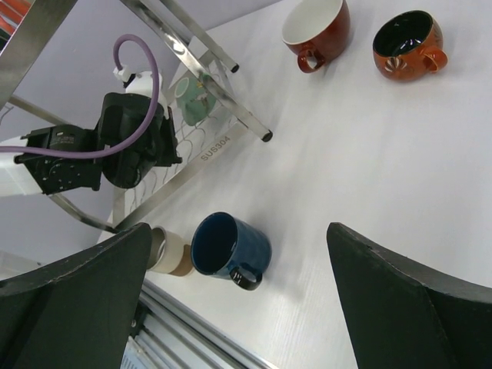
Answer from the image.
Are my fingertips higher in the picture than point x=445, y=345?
yes
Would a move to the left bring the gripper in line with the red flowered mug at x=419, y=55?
no
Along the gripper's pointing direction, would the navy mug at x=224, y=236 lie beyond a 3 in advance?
yes
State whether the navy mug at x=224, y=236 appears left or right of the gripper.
left
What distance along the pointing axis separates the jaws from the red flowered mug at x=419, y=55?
approximately 11.0 in
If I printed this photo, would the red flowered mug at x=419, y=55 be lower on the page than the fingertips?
no
